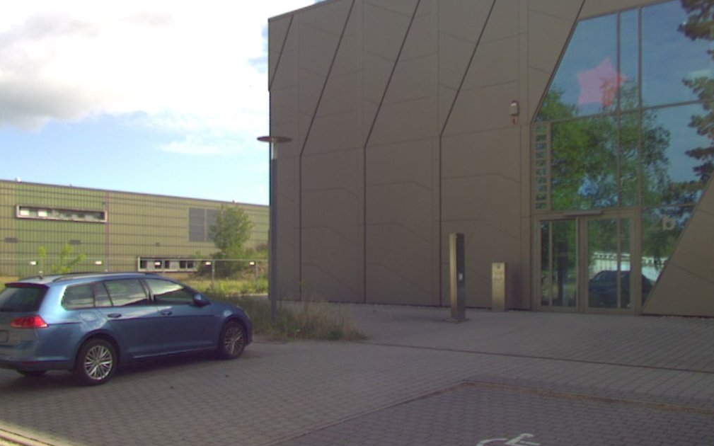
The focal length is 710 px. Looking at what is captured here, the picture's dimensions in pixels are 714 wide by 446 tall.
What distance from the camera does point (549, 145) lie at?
19187 mm

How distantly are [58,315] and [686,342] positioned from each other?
404 inches

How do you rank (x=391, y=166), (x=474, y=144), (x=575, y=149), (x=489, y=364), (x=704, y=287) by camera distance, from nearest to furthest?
(x=489, y=364)
(x=704, y=287)
(x=474, y=144)
(x=391, y=166)
(x=575, y=149)

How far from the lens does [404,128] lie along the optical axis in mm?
21815

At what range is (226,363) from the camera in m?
10.9

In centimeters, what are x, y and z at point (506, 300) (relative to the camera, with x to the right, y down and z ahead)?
(391, 200, 1886)

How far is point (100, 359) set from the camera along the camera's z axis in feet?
30.2

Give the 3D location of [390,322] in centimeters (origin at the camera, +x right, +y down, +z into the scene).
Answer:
(82, 236, 1726)

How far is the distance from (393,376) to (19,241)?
235 ft

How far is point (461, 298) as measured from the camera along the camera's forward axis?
55.0ft

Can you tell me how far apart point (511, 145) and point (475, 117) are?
1455 millimetres

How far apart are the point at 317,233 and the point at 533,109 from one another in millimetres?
8095

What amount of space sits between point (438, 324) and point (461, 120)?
22.0 ft

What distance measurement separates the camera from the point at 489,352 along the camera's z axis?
39.1ft

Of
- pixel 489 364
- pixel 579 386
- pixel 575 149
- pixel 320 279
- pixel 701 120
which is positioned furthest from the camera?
pixel 575 149

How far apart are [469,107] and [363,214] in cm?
467

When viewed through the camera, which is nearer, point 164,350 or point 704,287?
point 164,350

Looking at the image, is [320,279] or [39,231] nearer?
[320,279]

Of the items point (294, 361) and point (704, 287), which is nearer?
point (294, 361)

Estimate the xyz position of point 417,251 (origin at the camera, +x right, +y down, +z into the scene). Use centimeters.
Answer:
(180, 85, 2130)

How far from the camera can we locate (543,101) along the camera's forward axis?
19.3 m

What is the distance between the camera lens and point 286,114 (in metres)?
24.9

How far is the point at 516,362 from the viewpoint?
1065 cm
